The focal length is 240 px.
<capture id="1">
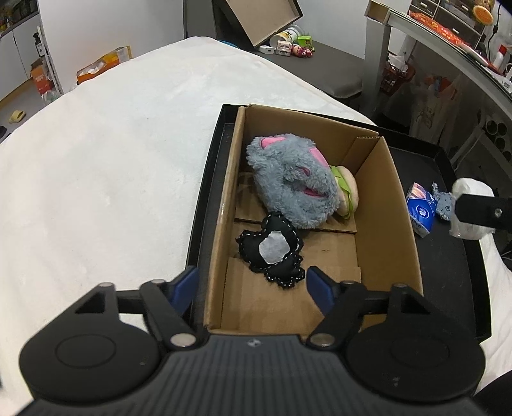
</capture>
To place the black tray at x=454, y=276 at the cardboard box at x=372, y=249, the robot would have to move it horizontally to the left in the image.
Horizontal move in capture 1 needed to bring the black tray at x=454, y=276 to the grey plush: left.
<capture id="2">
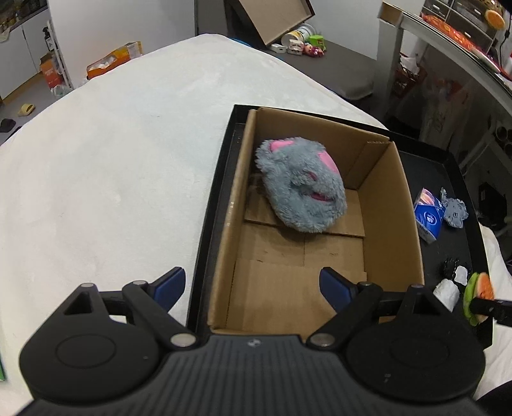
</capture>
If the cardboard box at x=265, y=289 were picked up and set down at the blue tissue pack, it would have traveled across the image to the right.
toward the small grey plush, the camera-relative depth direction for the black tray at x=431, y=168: closer
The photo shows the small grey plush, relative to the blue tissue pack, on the left.
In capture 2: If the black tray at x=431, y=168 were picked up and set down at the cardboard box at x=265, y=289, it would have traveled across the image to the left.
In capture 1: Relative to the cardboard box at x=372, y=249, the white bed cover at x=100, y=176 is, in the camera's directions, 0.331 meters to the left, 0.087 meters up and 0.059 meters forward.
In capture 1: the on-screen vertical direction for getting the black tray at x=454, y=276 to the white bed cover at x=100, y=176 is up
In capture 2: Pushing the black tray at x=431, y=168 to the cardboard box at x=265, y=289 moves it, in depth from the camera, closer
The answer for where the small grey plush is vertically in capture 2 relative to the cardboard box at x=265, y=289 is up.
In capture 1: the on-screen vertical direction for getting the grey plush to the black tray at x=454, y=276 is down
